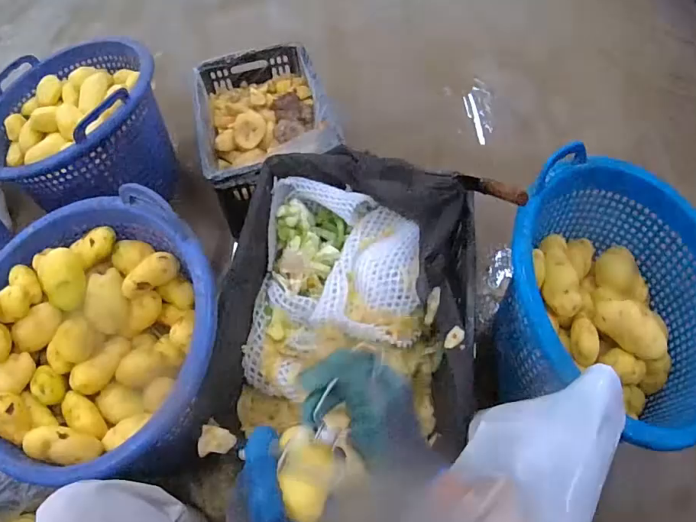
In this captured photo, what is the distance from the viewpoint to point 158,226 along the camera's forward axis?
0.66 metres

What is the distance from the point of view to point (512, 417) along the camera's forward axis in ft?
1.50

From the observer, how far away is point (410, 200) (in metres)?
0.70

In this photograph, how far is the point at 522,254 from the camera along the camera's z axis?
2.086ft

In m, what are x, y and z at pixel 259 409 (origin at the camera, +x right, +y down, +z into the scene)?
(-0.140, 0.239, 0.727)

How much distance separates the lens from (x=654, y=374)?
27.23 inches

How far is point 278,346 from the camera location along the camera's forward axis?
71.7 cm

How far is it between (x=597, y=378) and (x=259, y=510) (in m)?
0.35

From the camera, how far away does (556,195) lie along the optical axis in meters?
0.70

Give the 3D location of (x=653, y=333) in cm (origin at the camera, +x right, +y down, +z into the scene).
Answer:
(54.2, 9.1, 68.7)

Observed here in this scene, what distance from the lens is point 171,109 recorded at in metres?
1.36

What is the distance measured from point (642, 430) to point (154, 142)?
3.453ft

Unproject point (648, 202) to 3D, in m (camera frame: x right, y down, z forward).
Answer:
(0.544, -0.128, 0.713)

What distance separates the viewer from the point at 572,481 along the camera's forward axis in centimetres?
39.6
